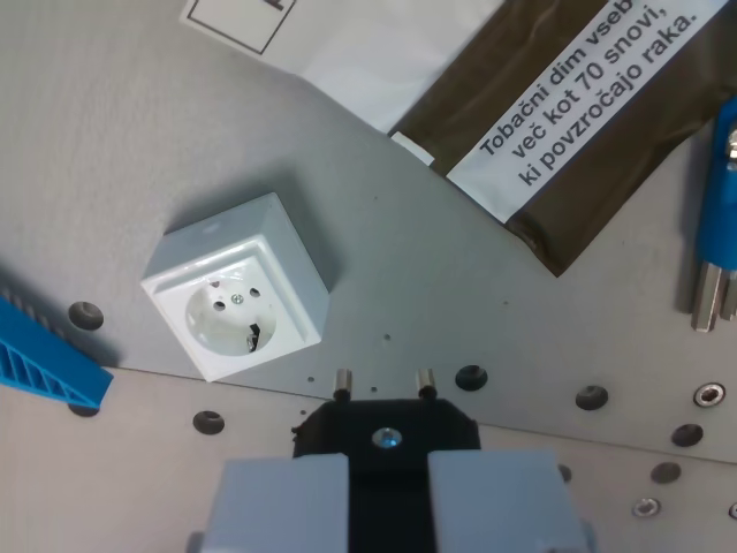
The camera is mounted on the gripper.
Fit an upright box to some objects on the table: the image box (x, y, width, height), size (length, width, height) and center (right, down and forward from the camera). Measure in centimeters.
1. white wall socket: [142, 194, 187, 187], [6.4, 6.2, 5.3], [-6.1, 0.3, 33.6] cm

